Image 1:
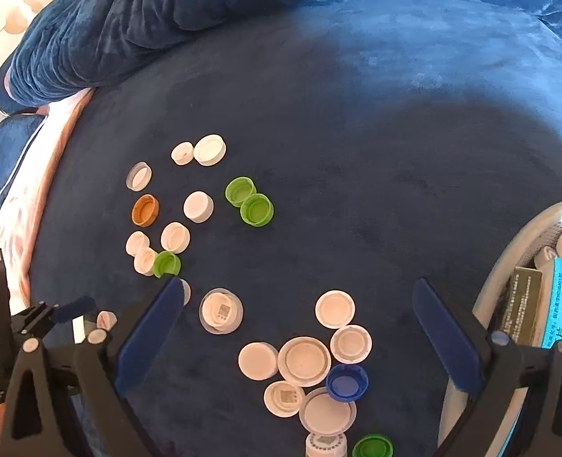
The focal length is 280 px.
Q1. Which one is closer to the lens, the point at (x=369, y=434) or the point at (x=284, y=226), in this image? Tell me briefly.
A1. The point at (x=369, y=434) is in front.

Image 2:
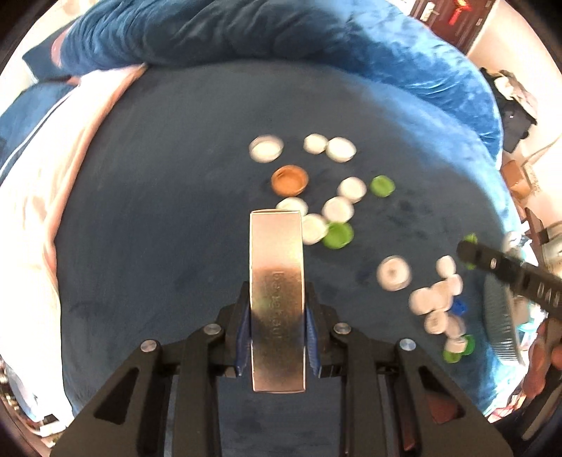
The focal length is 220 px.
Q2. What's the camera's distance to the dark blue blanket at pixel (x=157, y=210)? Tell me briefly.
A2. It's about 22.6cm away.

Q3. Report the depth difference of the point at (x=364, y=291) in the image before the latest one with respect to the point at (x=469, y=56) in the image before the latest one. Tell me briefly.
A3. My estimate is -5.1cm.

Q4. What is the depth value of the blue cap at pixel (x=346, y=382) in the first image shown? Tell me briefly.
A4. The depth is 17.5cm.

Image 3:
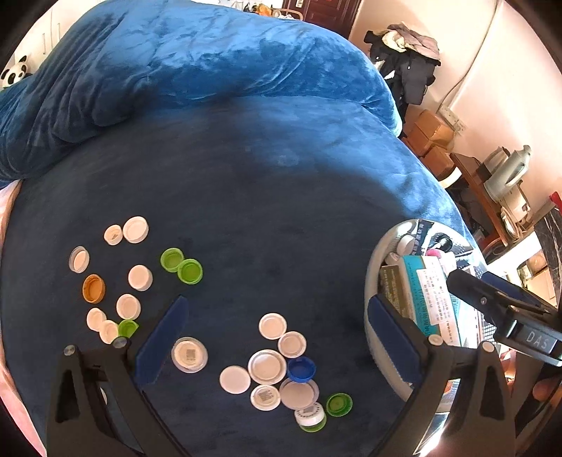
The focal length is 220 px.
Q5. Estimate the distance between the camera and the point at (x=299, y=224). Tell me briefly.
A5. About 30.9cm.

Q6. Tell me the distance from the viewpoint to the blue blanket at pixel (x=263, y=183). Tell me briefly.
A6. It's roughly 34.0cm from the lens.

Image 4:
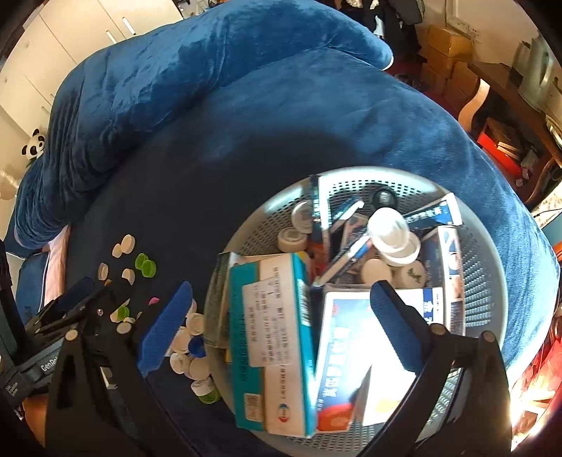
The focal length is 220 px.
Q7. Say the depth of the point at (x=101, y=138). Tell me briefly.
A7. Roughly 40.0cm from the viewpoint.

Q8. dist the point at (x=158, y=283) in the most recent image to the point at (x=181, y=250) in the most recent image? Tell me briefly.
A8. It's about 6.9cm.

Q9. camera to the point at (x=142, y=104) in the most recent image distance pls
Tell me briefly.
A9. Roughly 39.3cm.

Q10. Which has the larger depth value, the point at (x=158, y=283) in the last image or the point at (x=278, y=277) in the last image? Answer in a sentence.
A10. The point at (x=158, y=283) in the last image lies farther out.

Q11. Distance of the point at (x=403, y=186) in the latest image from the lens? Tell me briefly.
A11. It's about 17.6cm away.

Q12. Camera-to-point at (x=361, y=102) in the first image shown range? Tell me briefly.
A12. Around 27.8cm.

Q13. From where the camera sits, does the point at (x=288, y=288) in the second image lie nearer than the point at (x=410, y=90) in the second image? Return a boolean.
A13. true

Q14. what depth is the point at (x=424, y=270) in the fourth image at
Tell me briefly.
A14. I'd estimate 16.0cm.

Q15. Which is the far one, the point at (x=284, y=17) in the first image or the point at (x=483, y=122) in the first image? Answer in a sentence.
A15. The more distant is the point at (x=284, y=17) in the first image.

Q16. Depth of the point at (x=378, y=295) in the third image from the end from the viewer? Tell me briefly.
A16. Roughly 21.3cm.

